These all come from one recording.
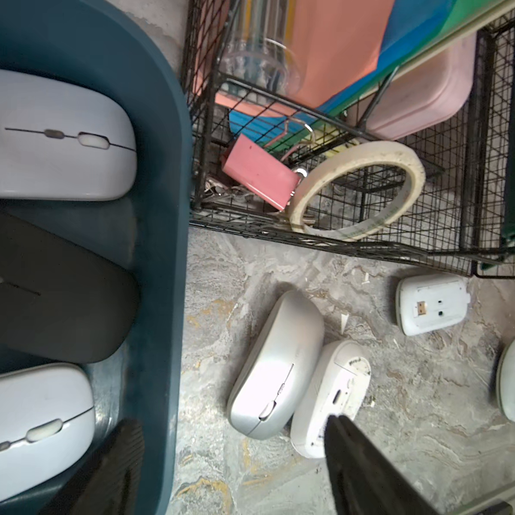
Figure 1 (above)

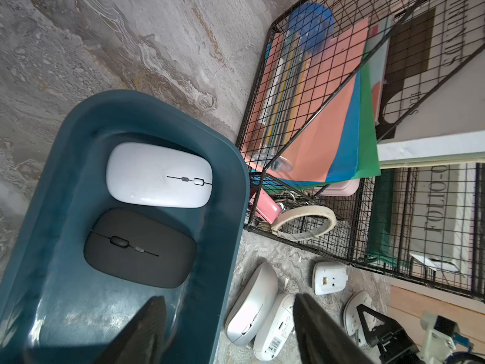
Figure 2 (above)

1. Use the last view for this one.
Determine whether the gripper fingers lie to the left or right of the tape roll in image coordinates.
left
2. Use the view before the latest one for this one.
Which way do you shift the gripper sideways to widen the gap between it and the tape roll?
left
